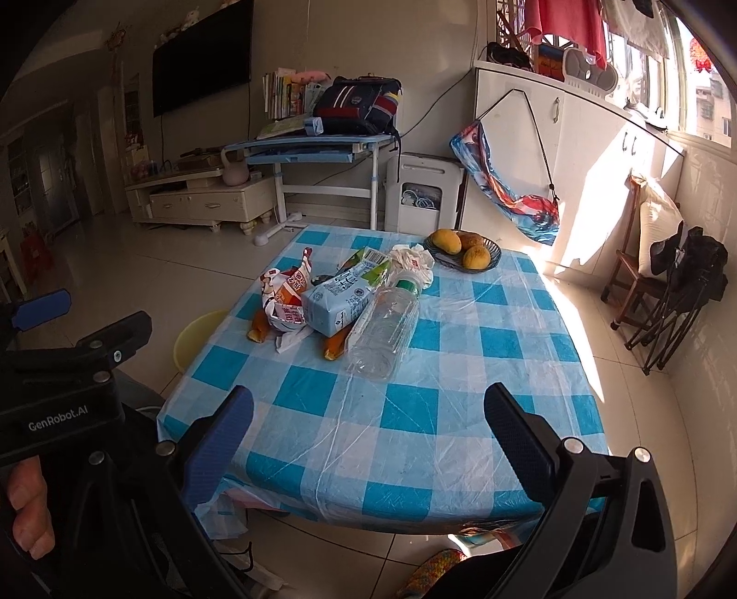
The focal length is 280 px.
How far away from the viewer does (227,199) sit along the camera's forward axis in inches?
56.35

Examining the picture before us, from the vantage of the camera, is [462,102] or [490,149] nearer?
[490,149]

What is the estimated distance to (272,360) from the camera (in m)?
0.309

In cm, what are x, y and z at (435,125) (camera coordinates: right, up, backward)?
(34.4, 96.1, -122.3)

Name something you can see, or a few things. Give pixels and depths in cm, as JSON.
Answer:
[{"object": "counter", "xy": [415, 415], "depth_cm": 26.0}]

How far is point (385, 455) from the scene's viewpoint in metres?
0.226

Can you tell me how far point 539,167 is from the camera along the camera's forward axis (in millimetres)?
974

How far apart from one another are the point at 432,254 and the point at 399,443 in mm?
360

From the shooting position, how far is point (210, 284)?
1.175 metres

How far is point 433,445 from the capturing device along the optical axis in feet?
0.765

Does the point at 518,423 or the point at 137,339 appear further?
the point at 137,339

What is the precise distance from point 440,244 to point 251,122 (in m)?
1.736

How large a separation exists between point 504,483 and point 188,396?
32.7 centimetres

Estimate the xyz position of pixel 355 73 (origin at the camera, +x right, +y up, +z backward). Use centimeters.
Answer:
(-7.2, 128.7, -114.3)

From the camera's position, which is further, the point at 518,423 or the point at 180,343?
the point at 180,343

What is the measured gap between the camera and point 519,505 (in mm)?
174

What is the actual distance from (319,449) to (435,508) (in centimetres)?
11.4

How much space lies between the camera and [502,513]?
175mm
